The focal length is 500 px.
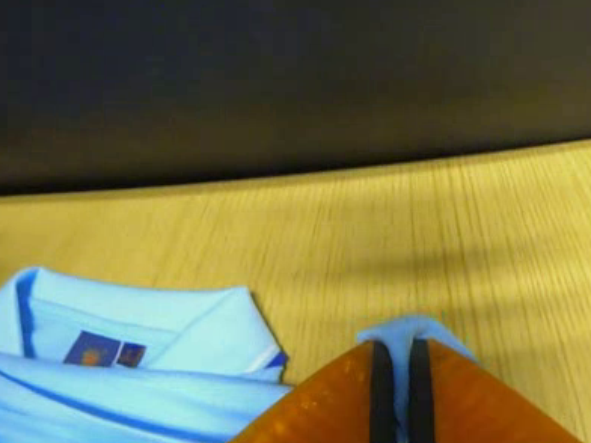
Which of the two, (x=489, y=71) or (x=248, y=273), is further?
(x=248, y=273)

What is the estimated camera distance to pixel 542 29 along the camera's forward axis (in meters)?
0.150

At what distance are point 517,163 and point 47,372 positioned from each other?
246 millimetres

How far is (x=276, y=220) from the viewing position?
0.783 feet

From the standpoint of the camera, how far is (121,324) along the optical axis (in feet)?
0.712

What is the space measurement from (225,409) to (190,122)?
140 mm

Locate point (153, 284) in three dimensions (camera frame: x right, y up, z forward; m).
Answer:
(-0.071, -0.037, 0.232)

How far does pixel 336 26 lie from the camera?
0.159m

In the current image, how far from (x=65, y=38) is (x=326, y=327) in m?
0.168

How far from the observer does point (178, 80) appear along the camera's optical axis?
7.54 inches

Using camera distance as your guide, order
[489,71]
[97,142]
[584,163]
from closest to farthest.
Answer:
[489,71], [584,163], [97,142]

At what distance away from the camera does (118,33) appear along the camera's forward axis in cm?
16.9

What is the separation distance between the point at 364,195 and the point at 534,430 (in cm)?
16.3

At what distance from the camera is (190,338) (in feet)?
0.634

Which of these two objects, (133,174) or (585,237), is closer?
(585,237)

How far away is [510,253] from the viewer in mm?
186

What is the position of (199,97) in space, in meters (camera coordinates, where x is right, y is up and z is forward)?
(-0.043, 0.059, 0.201)

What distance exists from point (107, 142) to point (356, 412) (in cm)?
19.7

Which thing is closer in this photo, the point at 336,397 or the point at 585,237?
the point at 336,397

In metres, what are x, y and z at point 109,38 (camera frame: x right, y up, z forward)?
(-0.078, 0.077, 0.171)

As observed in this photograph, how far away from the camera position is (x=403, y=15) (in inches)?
5.97

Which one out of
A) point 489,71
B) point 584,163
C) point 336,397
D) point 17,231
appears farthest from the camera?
point 17,231

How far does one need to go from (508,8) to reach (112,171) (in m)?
0.227
